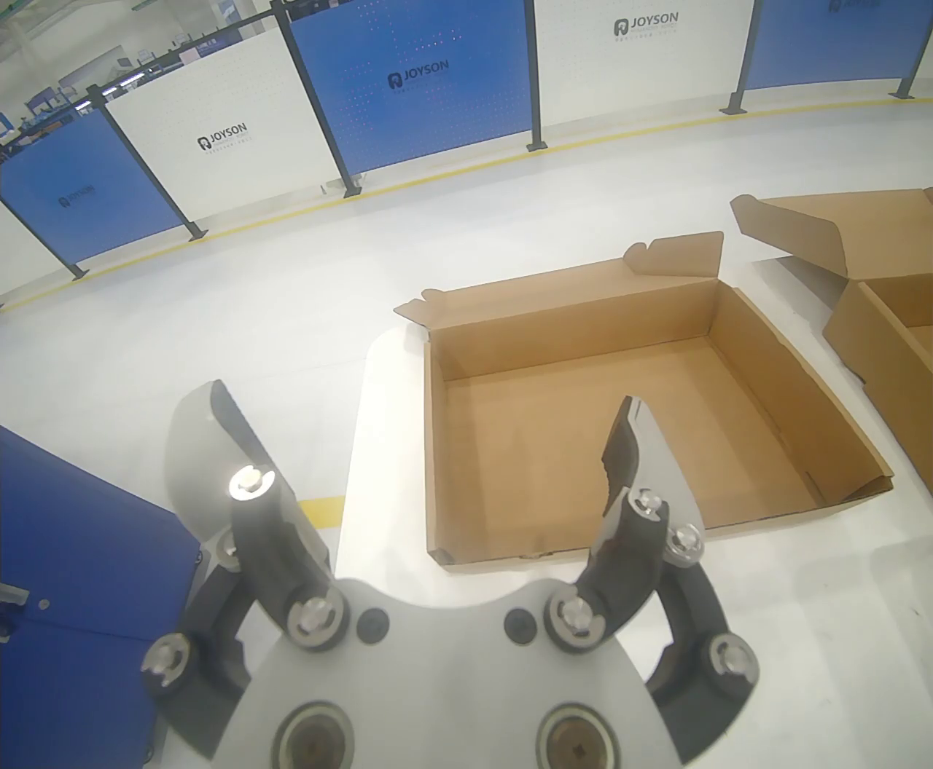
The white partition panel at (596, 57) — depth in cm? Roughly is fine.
233 centimeters
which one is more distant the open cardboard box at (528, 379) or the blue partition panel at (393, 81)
the blue partition panel
